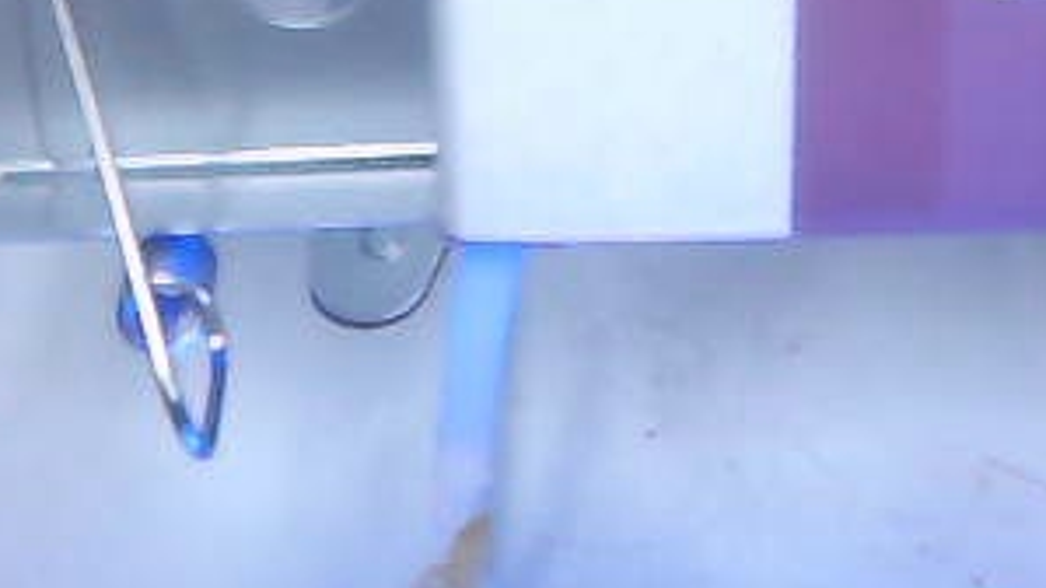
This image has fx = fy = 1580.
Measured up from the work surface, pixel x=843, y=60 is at 10.3 cm.
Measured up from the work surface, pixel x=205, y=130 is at 7.1 cm.
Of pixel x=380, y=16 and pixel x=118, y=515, pixel x=118, y=515 is lower.
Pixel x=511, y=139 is 9.7 cm above the work surface.
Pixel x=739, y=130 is 9.7 cm above the work surface.
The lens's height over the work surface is 20.2 cm.
